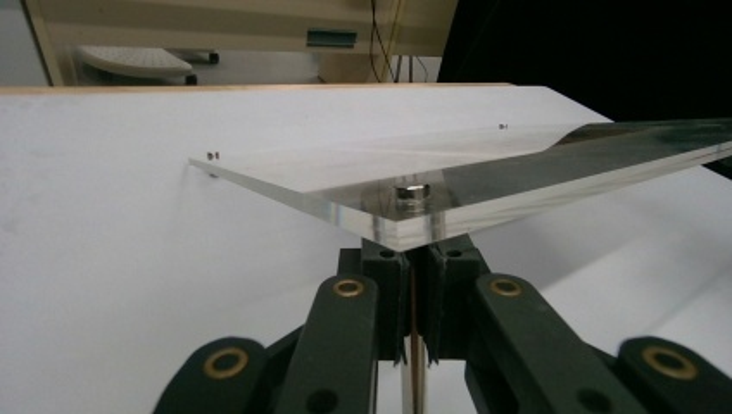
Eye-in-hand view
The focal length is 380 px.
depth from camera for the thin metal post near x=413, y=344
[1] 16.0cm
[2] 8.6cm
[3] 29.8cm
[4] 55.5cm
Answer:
2
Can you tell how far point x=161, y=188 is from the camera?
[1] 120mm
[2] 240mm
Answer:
2
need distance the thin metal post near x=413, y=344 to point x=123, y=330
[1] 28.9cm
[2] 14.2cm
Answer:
2
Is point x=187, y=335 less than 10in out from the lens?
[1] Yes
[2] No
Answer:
1
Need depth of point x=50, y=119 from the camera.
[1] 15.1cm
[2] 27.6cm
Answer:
2
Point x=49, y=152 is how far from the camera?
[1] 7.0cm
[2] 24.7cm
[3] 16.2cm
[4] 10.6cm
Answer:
2
